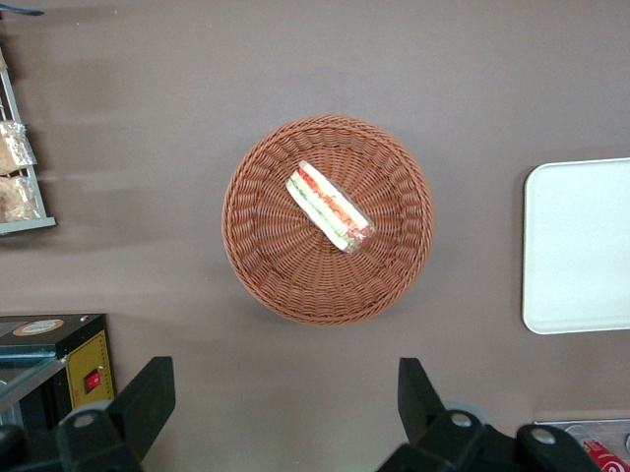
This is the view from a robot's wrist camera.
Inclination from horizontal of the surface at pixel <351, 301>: 57 deg
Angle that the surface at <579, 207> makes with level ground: 1 deg
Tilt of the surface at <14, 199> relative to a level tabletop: 14 deg
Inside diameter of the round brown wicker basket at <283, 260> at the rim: 272 mm
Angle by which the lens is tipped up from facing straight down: 9 deg
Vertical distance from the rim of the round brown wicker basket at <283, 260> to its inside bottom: 46 mm
